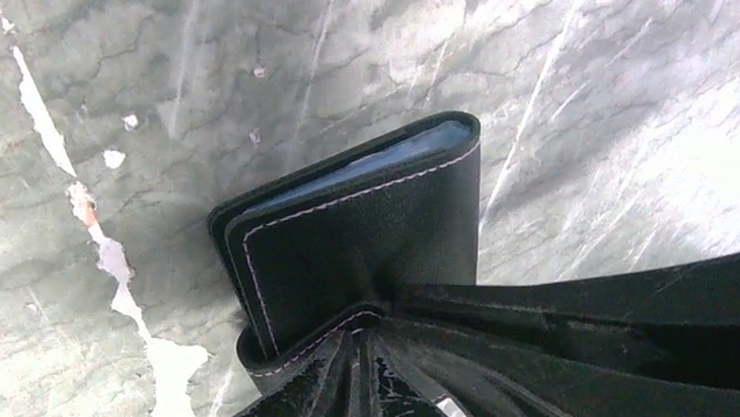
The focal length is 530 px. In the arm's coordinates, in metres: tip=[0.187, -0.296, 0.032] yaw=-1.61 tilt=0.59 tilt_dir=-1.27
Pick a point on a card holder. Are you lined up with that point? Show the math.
Card holder: pixel (364, 231)
Going straight down, the gripper lands at: (335, 289)
Gap right in the image: about 0.000 m
Gap up in the image: about 0.033 m
Image right, in the arm's axes = (cos(yaw), sin(yaw)) = (cos(-1.61), sin(-1.61)) = (-0.039, -0.999)
Image up, in the arm's axes = (-sin(yaw), cos(yaw)) = (0.999, -0.039)
Move = gap right * image right + gap up * image up = 0.000 * (-0.039, -0.999) + 0.033 * (0.999, -0.039) = (0.033, -0.001) m
New position = tip + move = (0.187, -0.296) + (0.033, -0.001) = (0.220, -0.297) m
Distance to move = sqrt(0.033^2 + (-0.001)^2) = 0.033 m
Lined up (within 0.02 m)? 0.033 >= 0.02, so no
